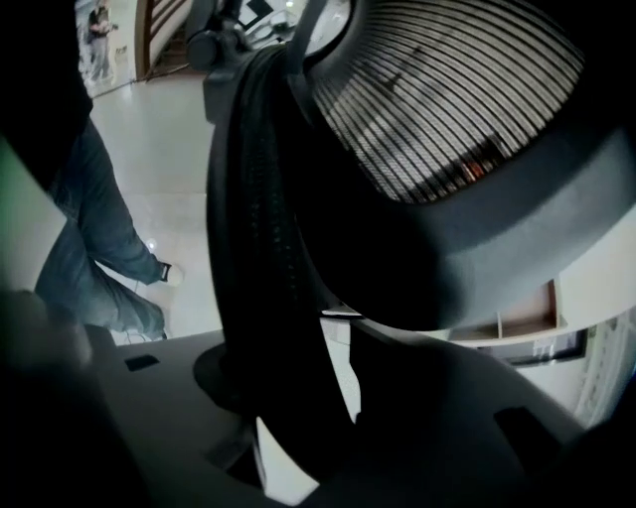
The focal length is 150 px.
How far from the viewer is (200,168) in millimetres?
582

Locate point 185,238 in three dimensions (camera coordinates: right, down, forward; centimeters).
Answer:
(-89.2, -7.4, 84.3)

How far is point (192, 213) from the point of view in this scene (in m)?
0.841

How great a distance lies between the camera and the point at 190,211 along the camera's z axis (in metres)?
0.822

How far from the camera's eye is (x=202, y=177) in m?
0.630

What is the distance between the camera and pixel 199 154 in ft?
1.684

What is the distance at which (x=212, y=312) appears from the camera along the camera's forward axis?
0.791 metres

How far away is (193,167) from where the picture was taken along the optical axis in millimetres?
561

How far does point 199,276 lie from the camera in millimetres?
820

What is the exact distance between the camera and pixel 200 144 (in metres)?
0.473

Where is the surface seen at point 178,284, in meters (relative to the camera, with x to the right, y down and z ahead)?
(-0.865, 0.220, 0.743)

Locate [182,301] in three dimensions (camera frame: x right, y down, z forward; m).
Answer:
(-0.827, 0.322, 0.728)
